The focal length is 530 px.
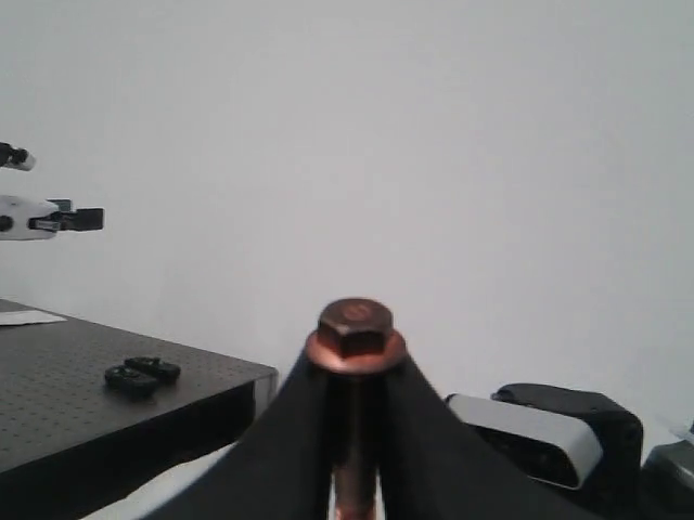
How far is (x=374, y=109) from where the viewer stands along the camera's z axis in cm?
86.5

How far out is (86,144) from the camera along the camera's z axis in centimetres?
116.9

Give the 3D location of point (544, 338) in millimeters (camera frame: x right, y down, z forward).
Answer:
(277, 143, 756)

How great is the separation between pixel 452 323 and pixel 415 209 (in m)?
0.18

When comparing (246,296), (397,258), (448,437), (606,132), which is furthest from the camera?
(246,296)

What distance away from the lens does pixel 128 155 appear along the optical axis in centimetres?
111.3

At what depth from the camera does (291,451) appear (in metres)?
0.08

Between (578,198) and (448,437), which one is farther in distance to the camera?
(578,198)

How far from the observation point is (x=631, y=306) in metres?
0.71

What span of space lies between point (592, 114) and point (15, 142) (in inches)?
49.07

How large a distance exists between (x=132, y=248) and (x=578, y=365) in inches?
34.22

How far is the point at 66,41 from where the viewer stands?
1.18 metres

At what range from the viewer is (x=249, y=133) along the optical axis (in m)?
0.98

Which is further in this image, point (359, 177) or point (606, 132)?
point (359, 177)

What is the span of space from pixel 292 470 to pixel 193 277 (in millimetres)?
1028

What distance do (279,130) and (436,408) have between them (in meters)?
0.90

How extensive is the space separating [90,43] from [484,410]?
1.18 metres

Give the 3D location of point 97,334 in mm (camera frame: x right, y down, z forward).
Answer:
(-509, 198, 1097)

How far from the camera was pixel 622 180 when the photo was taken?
2.327ft

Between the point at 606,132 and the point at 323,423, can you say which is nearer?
the point at 323,423

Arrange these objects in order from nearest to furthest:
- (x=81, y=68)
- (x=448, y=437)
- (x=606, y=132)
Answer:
(x=448, y=437) < (x=606, y=132) < (x=81, y=68)

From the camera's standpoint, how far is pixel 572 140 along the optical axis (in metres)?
0.74

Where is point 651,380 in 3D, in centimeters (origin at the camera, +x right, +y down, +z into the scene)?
(39.1, 18.6, 69.8)
